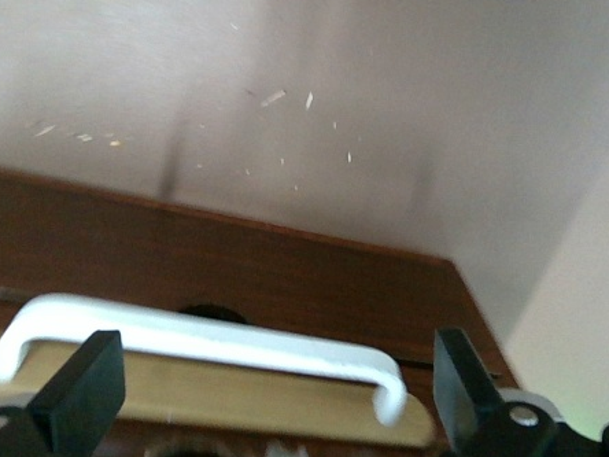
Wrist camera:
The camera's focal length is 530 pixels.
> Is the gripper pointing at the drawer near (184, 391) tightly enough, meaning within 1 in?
no
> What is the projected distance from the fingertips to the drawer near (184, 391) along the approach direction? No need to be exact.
approximately 4 cm
